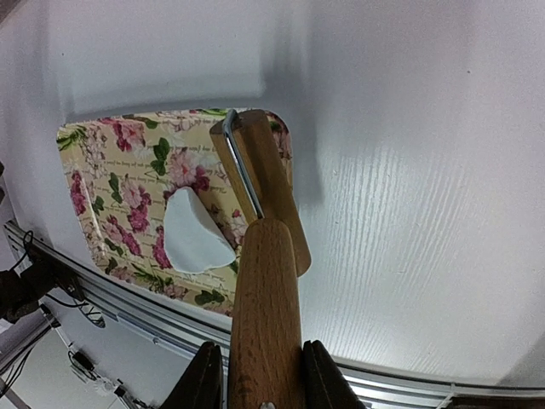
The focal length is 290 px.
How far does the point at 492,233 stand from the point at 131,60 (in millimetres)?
343

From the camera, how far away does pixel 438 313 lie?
22.7 cm

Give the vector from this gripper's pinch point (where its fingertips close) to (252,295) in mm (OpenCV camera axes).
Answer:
(-7, -20, 5)

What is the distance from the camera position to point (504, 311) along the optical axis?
0.200 meters

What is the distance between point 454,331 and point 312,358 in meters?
0.243

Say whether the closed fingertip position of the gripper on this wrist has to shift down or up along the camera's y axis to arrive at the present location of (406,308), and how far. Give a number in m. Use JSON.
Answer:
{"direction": "down", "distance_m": 0.043}

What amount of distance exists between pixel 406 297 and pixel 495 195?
0.117 meters

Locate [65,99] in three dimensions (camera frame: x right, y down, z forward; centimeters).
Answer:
(-24.4, -12.9, 28.5)

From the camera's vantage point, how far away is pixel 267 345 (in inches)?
3.21

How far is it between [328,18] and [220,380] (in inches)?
8.04

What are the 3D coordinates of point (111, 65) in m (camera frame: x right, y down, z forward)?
(-0.154, -0.139, 0.242)

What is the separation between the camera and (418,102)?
16.8 centimetres

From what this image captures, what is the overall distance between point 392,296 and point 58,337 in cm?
96.3

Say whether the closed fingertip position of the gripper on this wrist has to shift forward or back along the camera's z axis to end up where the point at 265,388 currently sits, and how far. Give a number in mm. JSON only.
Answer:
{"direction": "back", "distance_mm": 24}

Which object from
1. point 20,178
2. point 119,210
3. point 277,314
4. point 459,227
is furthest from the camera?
point 20,178

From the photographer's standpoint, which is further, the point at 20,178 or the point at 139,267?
the point at 20,178

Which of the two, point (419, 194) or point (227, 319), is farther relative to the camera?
point (227, 319)

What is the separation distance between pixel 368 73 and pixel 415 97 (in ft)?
0.116

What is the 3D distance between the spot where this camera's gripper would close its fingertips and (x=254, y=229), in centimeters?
5.6

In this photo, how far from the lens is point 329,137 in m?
0.202

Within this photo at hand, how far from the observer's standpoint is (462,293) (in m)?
0.210

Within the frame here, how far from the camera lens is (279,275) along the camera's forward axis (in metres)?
0.108

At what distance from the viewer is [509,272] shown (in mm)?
186

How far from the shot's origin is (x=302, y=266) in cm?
17.0

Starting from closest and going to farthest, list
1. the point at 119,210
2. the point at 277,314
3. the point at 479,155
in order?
the point at 277,314 → the point at 479,155 → the point at 119,210

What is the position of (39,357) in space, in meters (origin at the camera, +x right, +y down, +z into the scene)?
(-0.732, 0.492, 0.662)

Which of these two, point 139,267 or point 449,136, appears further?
point 139,267
